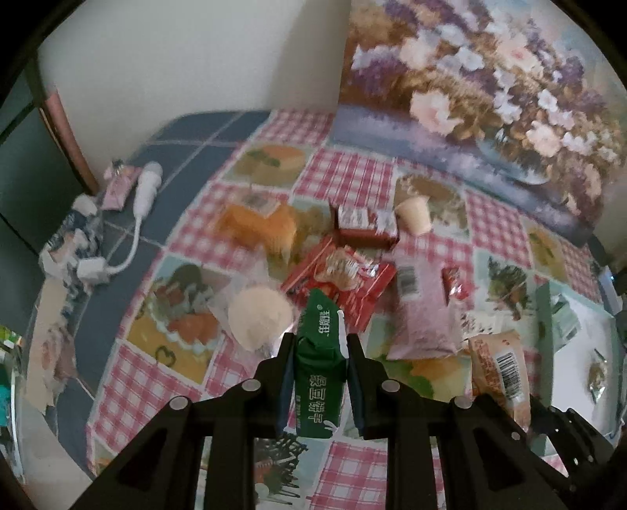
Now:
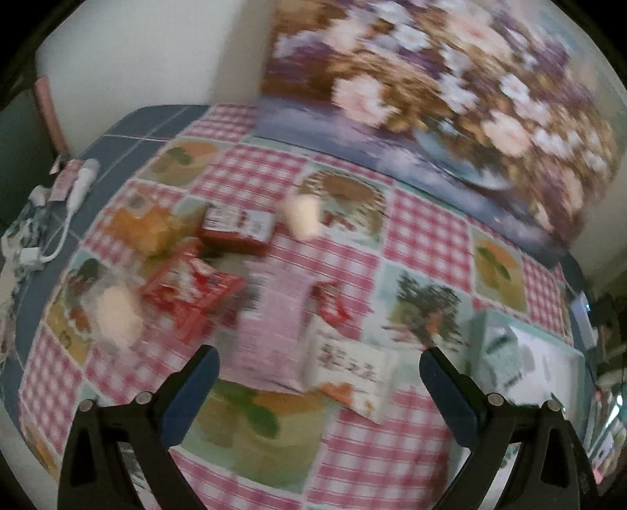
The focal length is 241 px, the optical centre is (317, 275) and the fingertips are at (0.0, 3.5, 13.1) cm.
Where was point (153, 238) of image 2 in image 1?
[288, 235]
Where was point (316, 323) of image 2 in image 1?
[451, 299]
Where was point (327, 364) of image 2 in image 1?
[466, 329]
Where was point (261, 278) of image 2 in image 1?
[408, 267]
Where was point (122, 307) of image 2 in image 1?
[279, 306]
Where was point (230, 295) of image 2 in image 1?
[386, 284]
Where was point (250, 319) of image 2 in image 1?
[416, 299]
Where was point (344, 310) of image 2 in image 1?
[463, 288]
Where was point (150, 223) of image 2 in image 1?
[281, 220]
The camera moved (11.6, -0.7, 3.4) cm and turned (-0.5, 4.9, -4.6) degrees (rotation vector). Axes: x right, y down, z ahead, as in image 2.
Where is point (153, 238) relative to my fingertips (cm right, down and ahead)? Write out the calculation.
Same point in image 1: (288, 235)
Lens distortion: too large to triangulate
Depth by eye: about 19.2 cm
Right of the camera: about -15.8 cm
Down from the camera: about -3.6 cm
From the fingertips = (right, down, depth) - fingertips = (-15.8, -3.6, 19.2) - (0.0, 3.5, 13.1) = (-15.8, -7.1, 6.1) cm
Between the fingers? no
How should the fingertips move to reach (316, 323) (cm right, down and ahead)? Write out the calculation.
Same point in image 1: (451, 299)
Lens distortion: too large to triangulate
Depth by eye: about 19.8 cm
Right of the camera = (x - centre x) * depth / focal length = (316 - 317) * 19.8 / 241 = -0.1 cm
Down from the camera = (y - centre y) * depth / focal length = (323 - 275) * 19.8 / 241 = 3.9 cm
From the fingertips = (right, down, depth) - fingertips = (-0.1, 3.9, 19.8) - (0.0, 3.5, 13.1) = (-0.1, 0.4, 6.7) cm
Between the fingers? no
